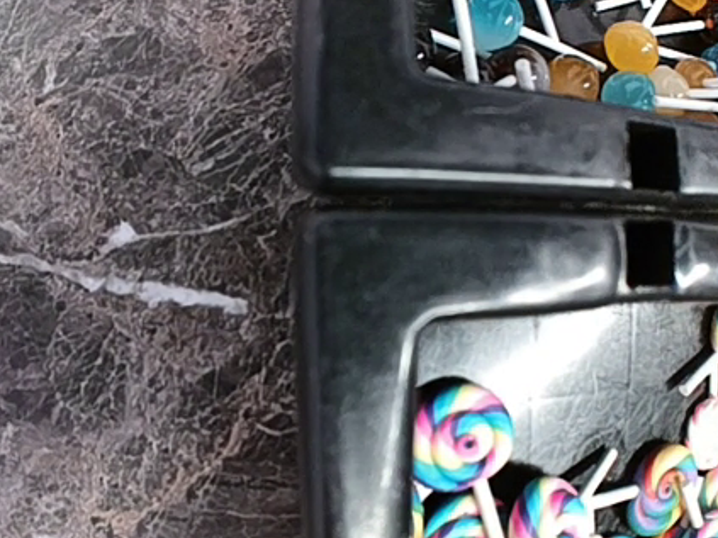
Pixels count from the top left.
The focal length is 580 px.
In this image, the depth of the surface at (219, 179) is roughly 16.1cm.
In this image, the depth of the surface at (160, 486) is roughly 15.6cm.
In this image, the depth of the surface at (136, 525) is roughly 15.4cm.
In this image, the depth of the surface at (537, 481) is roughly 12.8cm.
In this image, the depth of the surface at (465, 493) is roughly 12.7cm.
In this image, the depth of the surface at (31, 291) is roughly 15.2cm.
